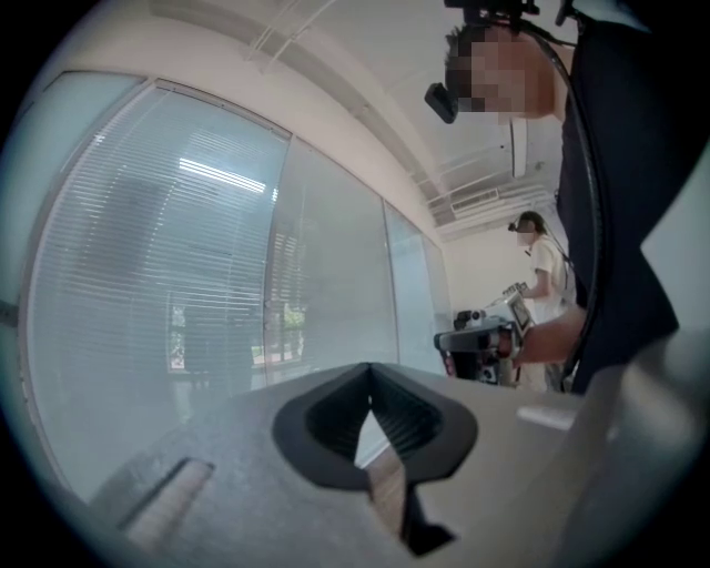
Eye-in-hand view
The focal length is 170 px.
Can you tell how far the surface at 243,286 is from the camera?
22.7 in.

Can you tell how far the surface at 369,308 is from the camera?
43.3 in.

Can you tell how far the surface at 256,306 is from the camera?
23.6 in.

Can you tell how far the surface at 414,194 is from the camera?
97.1 in.

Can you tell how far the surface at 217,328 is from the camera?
18.9 in.

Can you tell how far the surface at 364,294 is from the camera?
42.8 in.

